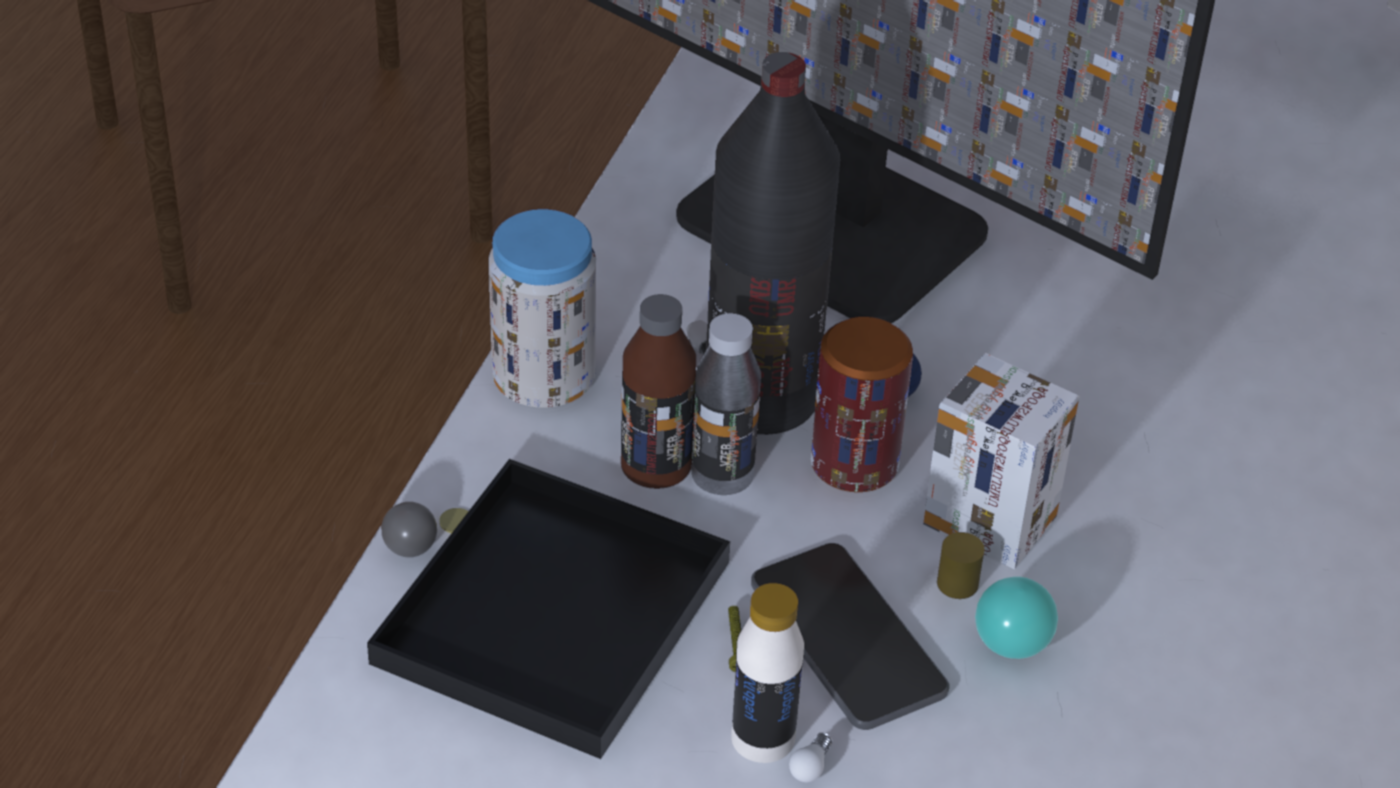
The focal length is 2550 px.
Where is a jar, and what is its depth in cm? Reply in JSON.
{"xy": [543, 308], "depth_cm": 185.8}
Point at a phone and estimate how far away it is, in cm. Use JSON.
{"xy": [855, 638], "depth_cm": 176.7}
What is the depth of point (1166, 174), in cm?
183.8
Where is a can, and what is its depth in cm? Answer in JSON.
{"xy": [861, 404], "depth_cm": 181.4}
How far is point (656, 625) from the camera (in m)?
1.776
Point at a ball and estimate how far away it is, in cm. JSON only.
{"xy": [1016, 617], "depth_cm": 173.1}
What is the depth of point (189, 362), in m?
2.976
